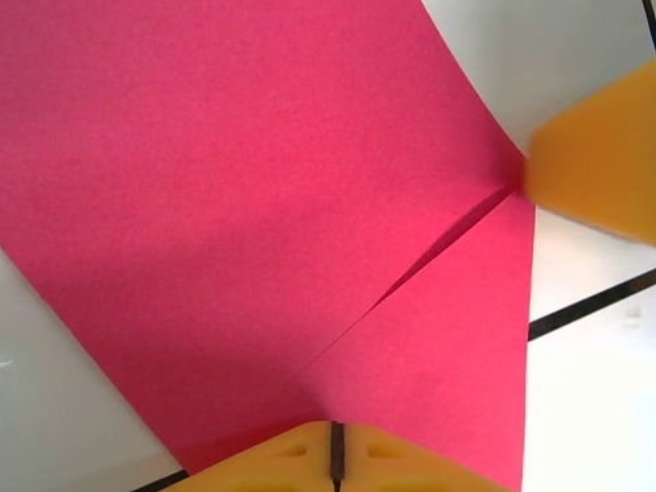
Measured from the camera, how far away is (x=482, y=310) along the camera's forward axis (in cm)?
11.2

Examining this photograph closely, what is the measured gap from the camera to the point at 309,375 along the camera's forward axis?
9.6cm

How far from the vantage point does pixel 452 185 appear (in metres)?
0.113

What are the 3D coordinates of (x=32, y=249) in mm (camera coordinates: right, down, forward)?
(-46, 1, 81)

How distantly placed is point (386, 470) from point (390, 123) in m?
0.068

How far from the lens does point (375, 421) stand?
100mm

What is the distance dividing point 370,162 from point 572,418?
0.076 metres

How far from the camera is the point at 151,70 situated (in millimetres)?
91

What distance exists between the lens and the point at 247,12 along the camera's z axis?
0.326 feet

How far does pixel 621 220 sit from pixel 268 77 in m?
0.067

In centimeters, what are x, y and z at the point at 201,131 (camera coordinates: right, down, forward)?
(-2.3, -2.0, 9.3)

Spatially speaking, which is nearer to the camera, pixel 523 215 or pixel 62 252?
pixel 62 252

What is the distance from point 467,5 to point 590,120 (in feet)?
0.155

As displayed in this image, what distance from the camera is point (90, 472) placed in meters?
0.081

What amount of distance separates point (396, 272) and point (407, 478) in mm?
44

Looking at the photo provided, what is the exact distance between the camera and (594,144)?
0.091 metres

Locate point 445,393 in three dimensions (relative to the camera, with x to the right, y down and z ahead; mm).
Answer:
(24, 30, 106)

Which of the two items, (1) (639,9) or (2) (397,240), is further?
(1) (639,9)

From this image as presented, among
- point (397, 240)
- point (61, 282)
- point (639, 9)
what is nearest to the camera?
point (61, 282)

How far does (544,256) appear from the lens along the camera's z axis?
122 millimetres

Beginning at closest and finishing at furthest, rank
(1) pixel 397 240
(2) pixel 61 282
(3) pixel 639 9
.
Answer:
(2) pixel 61 282, (1) pixel 397 240, (3) pixel 639 9

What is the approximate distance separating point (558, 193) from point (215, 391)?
7.3 centimetres

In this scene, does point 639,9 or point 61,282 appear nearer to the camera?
point 61,282
